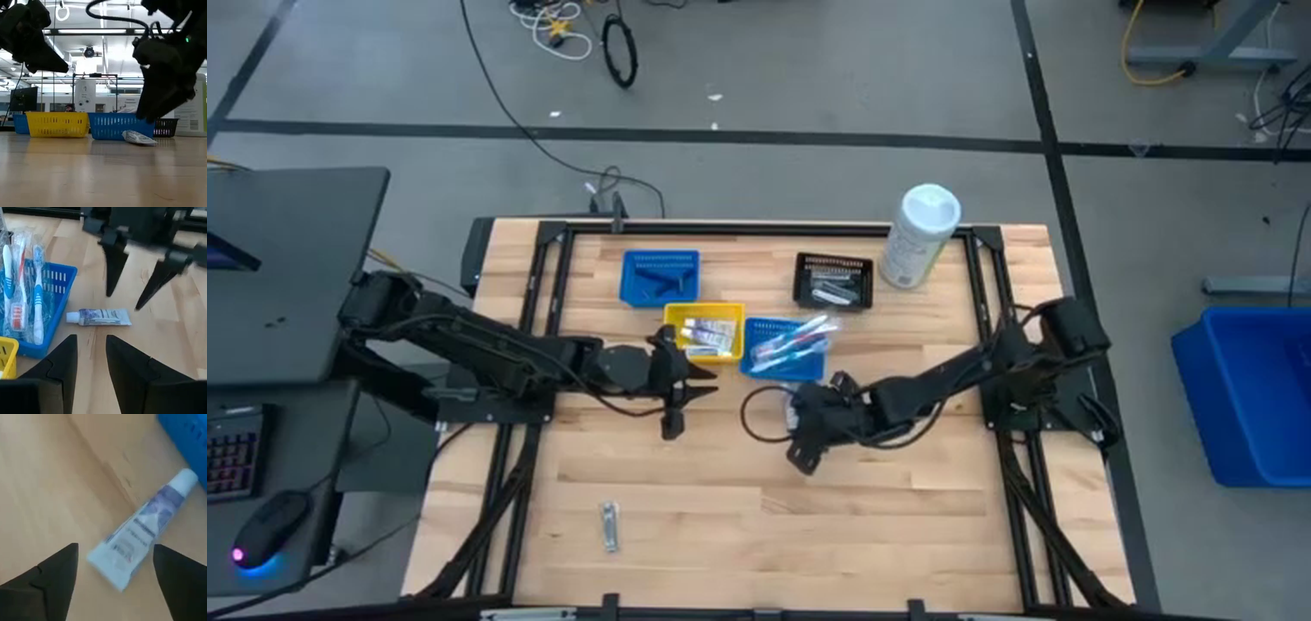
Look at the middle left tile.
### Can you tell how far the surface at 5,310 is from the camera? Use a full sentence.
The camera is separated from the surface at 5,310 by 0.237 m.

### Tell which is farther away: the surface at 93,258 or the tube at 100,316. Use a full sentence.
Of the surface at 93,258 and the tube at 100,316, the more distant from the viewpoint is the surface at 93,258.

### The surface at 107,263 and the surface at 190,236: how much farther off is the second one? Use a full sentence.
Compared with the surface at 107,263, the surface at 190,236 is farther from the lens by 0.290 m.

### Please report the distance between the lens and the blue bin at 57,287. Use a full sentence.
Relative to the camera, the blue bin at 57,287 sits at a depth of 0.313 m.

### How far away from the viewer does the surface at 3,349 sit? Use a full sentence.
The range from the camera to the surface at 3,349 is 0.192 m.

### I'd like the distance from the camera to the surface at 73,317. Use a full sentence.
As far as I can tell, the surface at 73,317 is 0.273 m from the camera.

